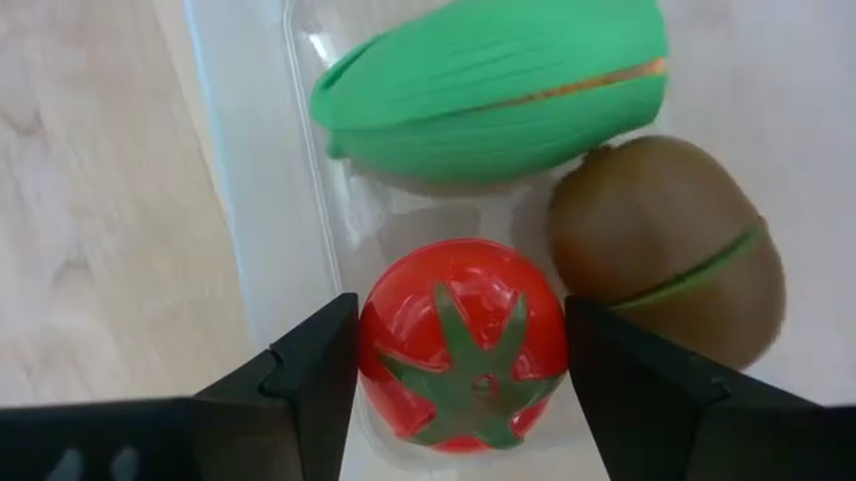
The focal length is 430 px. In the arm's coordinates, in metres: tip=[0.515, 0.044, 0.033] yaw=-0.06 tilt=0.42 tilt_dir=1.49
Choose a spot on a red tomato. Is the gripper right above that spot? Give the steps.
Red tomato: pixel (462, 345)
Spot straight below the gripper: (471, 320)
Offset right in the image: about -0.003 m
Offset up in the image: about -0.004 m
Image right, in the arm's axes = (cos(yaw), sin(yaw)) = (cos(-0.06), sin(-0.06)) = (0.998, -0.060)
Image up, in the arm's axes = (-sin(yaw), cos(yaw)) = (0.060, 0.998)
Move = offset right * image right + offset up * image up = -0.003 * (0.998, -0.060) + (-0.004) * (0.060, 0.998) = (-0.003, -0.004) m
New position = tip + move = (0.515, 0.044) + (-0.003, -0.004) = (0.512, 0.040) m
Length of the move = sqrt((-0.003)^2 + (-0.004)^2) = 0.005 m
Lined up (within 0.02 m)? 0.005 < 0.02, so yes
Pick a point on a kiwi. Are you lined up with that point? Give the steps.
Kiwi: pixel (669, 247)
Spot straight below the gripper: (471, 320)
Offset right in the image: about 0.042 m
Offset up in the image: about 0.018 m
Image right, in the arm's axes = (cos(yaw), sin(yaw)) = (cos(-0.06), sin(-0.06)) = (0.998, -0.060)
Image up, in the arm's axes = (-sin(yaw), cos(yaw)) = (0.060, 0.998)
Move = offset right * image right + offset up * image up = 0.042 * (0.998, -0.060) + 0.018 * (0.060, 0.998) = (0.043, 0.015) m
New position = tip + move = (0.515, 0.044) + (0.043, 0.015) = (0.558, 0.059) m
Length of the move = sqrt(0.043^2 + 0.015^2) = 0.046 m
Lined up (within 0.02 m)? 0.046 >= 0.02, so no
